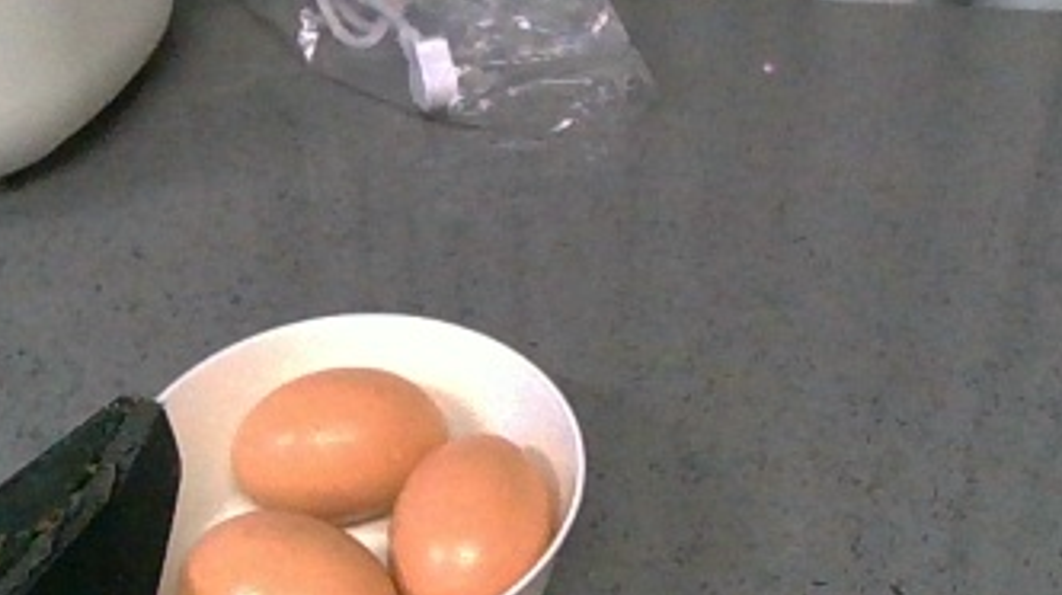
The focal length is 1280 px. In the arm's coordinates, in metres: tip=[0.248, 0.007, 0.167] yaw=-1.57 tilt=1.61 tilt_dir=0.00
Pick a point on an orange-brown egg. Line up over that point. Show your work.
Orange-brown egg: pixel (276, 577)
Spot straight below the gripper: below the image
Gap right in the image: about -0.079 m
Gap up in the image: about 0.139 m
Image right, in the arm's axes = (cos(yaw), sin(yaw)) = (cos(-1.57), sin(-1.57)) = (0.001, -1.000)
Image up, in the arm's axes = (-sin(yaw), cos(yaw)) = (1.000, 0.001)
Move = gap right * image right + gap up * image up = -0.079 * (0.001, -1.000) + 0.139 * (1.000, 0.001) = (0.139, 0.079) m
New position = tip + move = (0.248, 0.007) + (0.139, 0.079) = (0.387, 0.086) m
Length of the move = sqrt(0.139^2 + 0.079^2) = 0.160 m
Lined up to begin with (within 0.02 m)? 0.160 >= 0.02, so no
